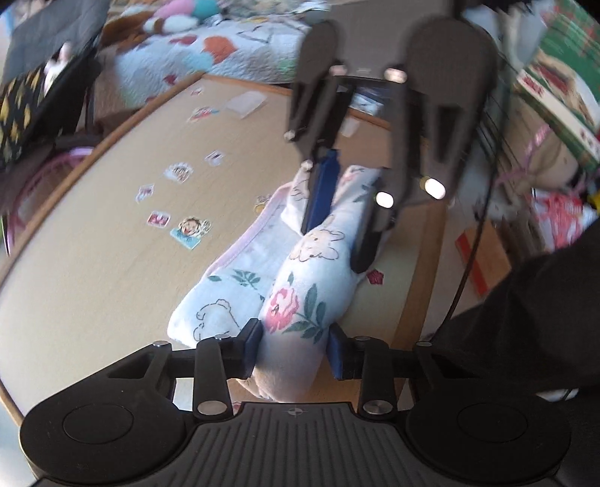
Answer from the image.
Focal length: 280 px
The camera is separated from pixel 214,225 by two hundred forty-two millimetres.
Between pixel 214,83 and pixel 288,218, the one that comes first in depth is pixel 288,218.
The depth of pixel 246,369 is one hundred four millimetres.
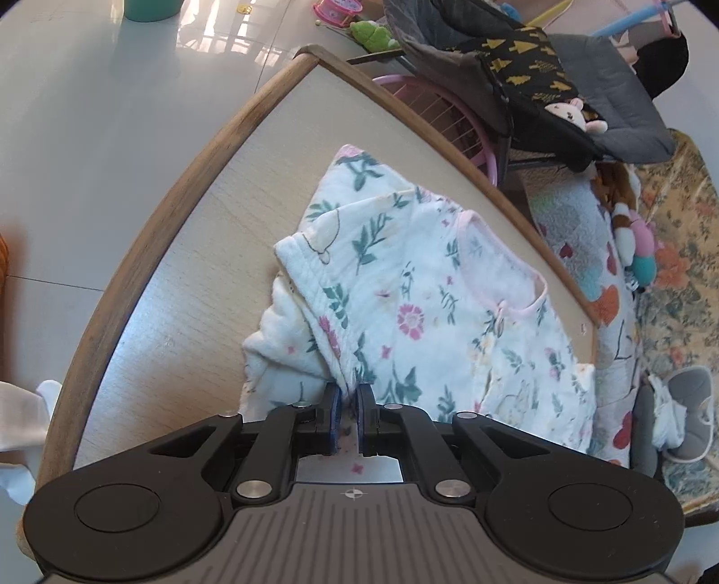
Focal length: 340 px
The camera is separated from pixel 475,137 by six hundred five millimetres.
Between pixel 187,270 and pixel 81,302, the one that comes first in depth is pixel 187,270.
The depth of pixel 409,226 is two hundred fifteen millimetres.
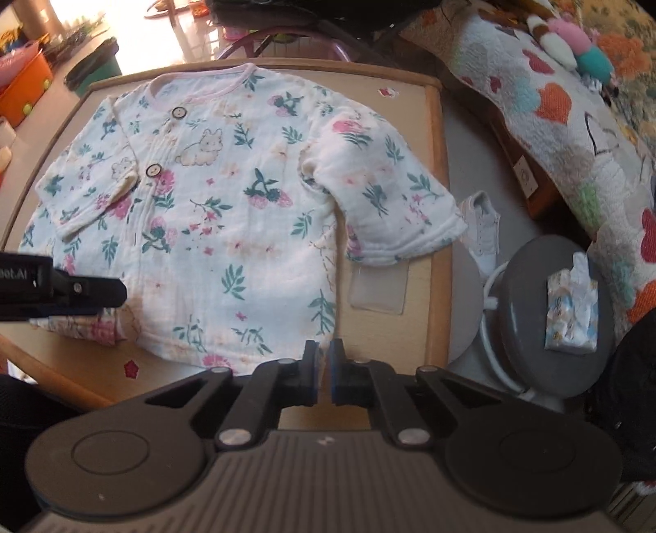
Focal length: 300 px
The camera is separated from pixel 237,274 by one hundred ninety-four millimetres.
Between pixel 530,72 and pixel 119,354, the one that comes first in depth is pixel 119,354.
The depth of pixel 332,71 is two hundred seventy-seven millimetres.
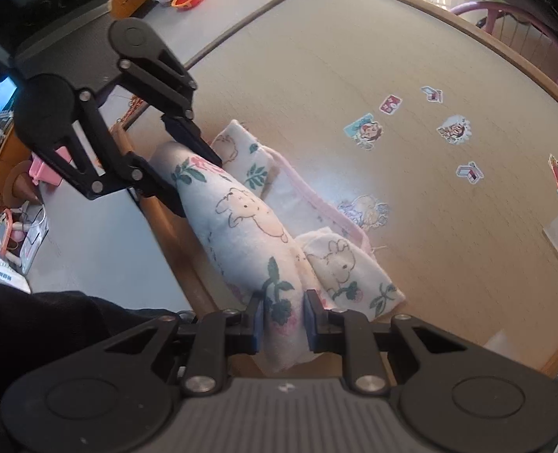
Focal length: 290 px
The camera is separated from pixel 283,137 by two hundred fifty millimetres.
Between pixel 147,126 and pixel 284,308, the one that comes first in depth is pixel 284,308.
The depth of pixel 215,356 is sixty-six millimetres.
